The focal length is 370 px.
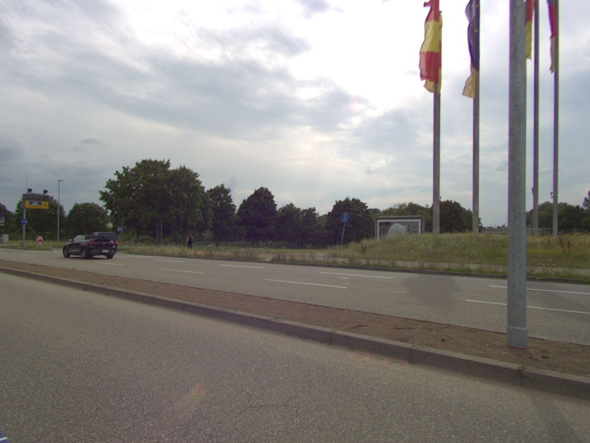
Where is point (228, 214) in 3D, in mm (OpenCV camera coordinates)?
(-14080, -1415, 77426)

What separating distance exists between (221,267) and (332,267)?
18.7 ft

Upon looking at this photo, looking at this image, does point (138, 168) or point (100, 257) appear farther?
point (138, 168)

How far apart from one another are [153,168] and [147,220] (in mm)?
8652

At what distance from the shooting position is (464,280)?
14.1 metres

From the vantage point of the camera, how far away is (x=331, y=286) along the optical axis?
36.5 ft

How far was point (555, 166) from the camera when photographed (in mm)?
28128

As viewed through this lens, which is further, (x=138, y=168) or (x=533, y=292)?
(x=138, y=168)

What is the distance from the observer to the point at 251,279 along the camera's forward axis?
41.6 ft

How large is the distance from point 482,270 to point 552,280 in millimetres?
2211

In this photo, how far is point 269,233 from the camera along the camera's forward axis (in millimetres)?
77041

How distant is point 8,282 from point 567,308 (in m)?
14.8

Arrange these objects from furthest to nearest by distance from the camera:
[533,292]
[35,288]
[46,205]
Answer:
[46,205] → [533,292] → [35,288]

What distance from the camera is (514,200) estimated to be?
4.25 m

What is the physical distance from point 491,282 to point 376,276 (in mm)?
3936

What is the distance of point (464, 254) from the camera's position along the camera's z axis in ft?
70.0

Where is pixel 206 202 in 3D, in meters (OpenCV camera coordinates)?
(-15.18, -3.08, 62.54)

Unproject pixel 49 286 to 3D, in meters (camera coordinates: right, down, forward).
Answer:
(-6.88, 1.77, 9.91)

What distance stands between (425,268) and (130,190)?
142ft

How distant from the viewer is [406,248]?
2618cm

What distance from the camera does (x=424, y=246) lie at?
25.3 metres

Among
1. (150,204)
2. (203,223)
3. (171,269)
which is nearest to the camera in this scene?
(171,269)

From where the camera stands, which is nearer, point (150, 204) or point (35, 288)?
point (35, 288)
